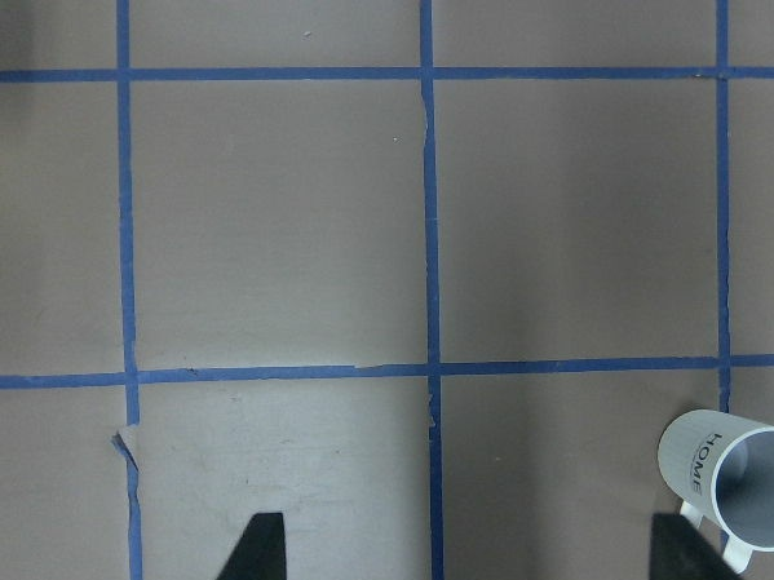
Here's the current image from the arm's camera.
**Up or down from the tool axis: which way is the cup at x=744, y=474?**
The gripper should go down.

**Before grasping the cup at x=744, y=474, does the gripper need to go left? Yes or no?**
no

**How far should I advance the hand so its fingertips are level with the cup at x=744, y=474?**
It's 314 mm.

